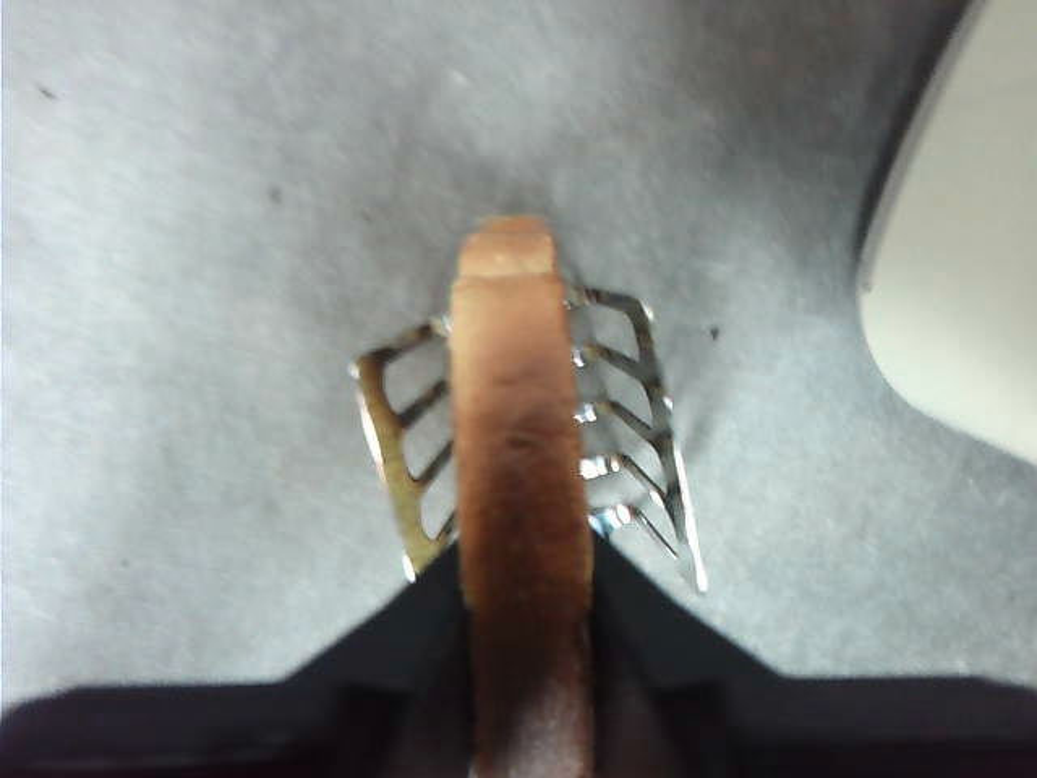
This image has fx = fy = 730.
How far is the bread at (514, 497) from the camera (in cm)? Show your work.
True span ≈ 1.6 cm
Endpoints: (458, 501), (583, 494)
Apparent span = √((583 - 458)² + (501 - 494)²) = 125 px
Distance = focal length · true span / apparent span = 730 · 1.6 / 125 = 9.3 cm
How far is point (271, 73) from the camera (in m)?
0.227
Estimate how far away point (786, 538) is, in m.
0.258
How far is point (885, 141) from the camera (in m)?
0.233
